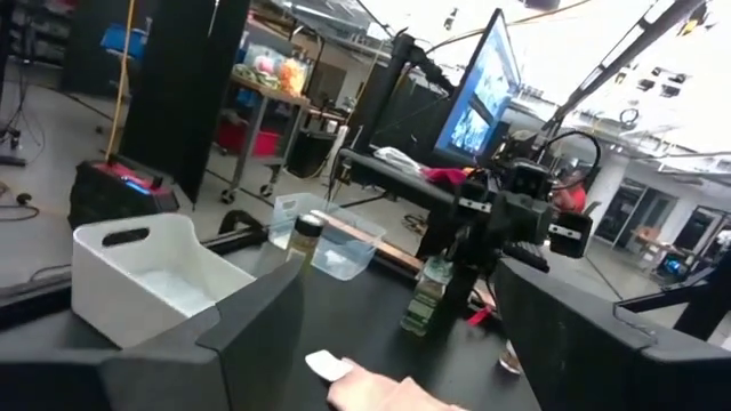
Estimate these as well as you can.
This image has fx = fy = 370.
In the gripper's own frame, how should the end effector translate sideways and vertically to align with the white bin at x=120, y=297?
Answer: Shift 235 mm to the left and 133 mm down.
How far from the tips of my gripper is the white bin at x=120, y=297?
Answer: I'd put it at 328 mm.
